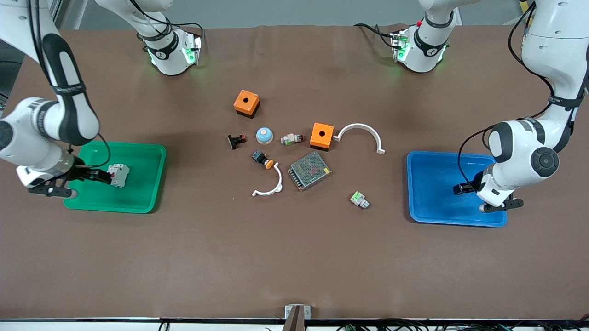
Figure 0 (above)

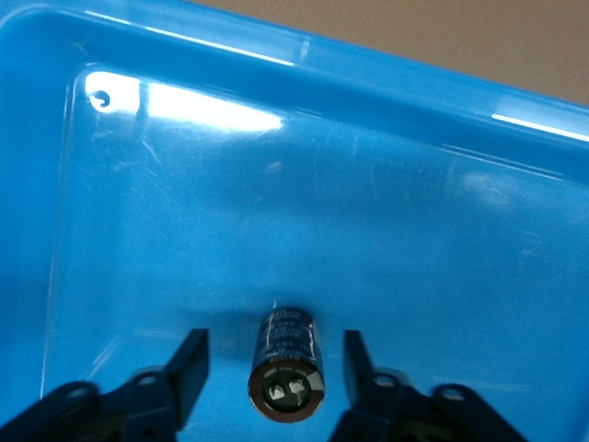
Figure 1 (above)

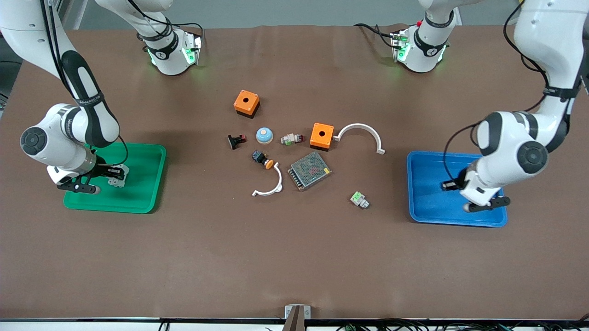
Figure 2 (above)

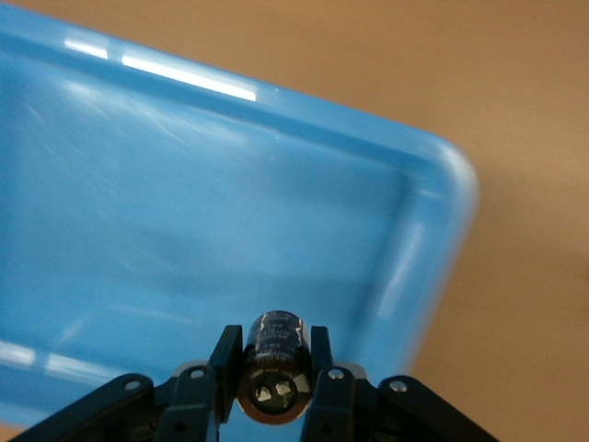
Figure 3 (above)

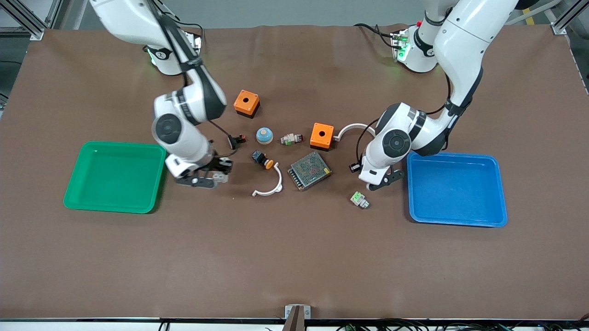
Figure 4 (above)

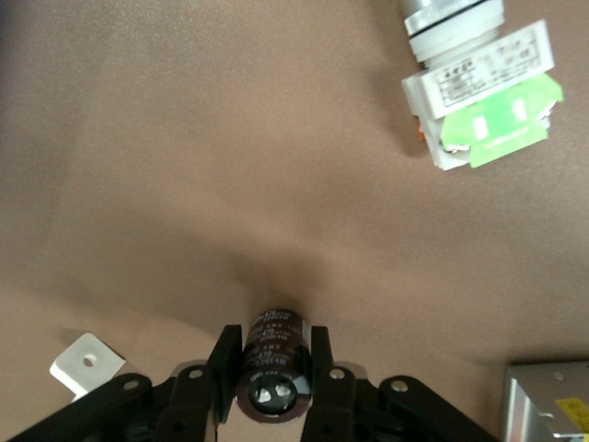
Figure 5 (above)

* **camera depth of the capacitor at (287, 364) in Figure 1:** 0.138 metres
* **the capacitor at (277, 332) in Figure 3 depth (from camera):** 0.151 metres
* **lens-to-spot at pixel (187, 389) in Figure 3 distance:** 0.109 metres
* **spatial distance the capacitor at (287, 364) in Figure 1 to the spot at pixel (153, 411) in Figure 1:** 0.058 metres
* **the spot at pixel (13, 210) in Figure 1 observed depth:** 0.145 metres
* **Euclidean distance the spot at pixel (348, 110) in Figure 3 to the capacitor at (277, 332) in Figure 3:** 0.125 metres
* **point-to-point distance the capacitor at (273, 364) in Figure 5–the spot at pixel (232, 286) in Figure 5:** 0.047 metres
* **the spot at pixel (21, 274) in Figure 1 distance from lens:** 0.156 metres
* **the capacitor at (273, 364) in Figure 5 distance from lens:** 0.134 metres
